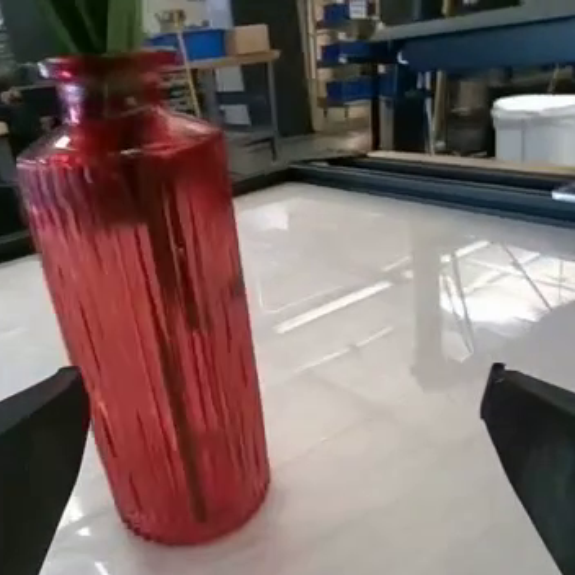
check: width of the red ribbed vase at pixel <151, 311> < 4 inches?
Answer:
Yes
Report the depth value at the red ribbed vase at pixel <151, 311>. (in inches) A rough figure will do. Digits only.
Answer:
5
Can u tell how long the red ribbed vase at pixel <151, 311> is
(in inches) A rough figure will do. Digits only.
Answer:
5
